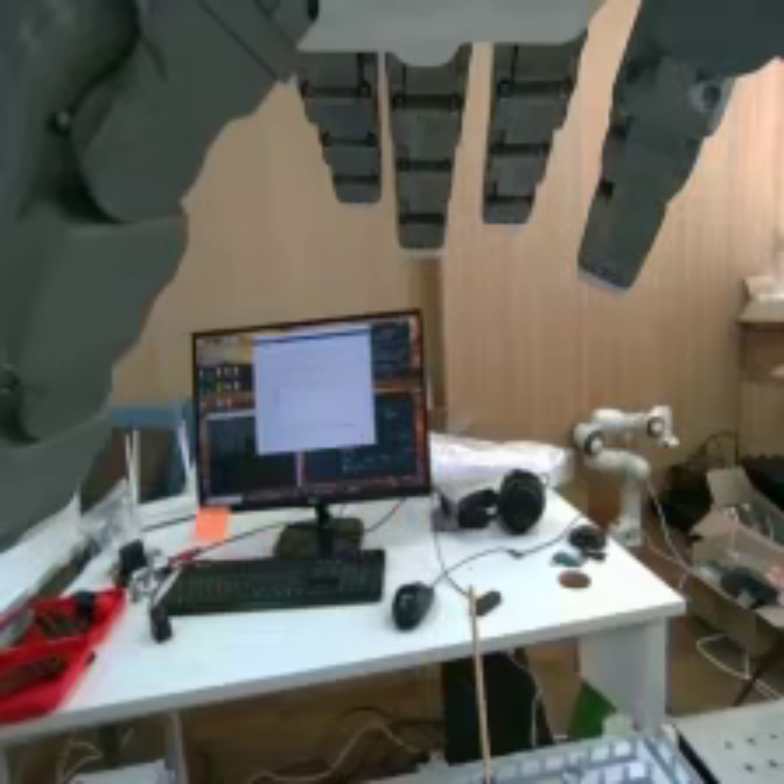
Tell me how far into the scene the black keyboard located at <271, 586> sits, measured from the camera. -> 0.939 m.
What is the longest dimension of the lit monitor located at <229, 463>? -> 0.521 m.
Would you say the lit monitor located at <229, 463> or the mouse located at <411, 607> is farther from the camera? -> The lit monitor.
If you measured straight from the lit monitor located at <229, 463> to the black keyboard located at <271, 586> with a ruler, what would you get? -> 0.264 m.
